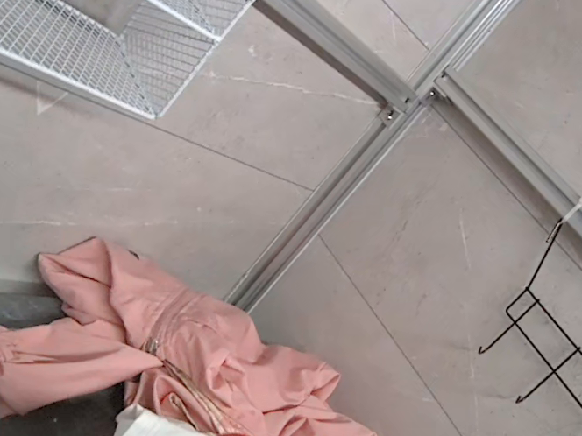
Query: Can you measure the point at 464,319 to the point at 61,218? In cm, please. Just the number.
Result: 52.4
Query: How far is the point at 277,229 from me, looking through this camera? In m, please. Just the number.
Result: 0.943
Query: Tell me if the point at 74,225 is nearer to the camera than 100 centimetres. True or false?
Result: true
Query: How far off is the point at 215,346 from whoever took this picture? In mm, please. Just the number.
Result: 636
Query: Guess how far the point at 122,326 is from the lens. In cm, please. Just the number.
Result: 67.2
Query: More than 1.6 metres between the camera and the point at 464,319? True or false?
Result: false
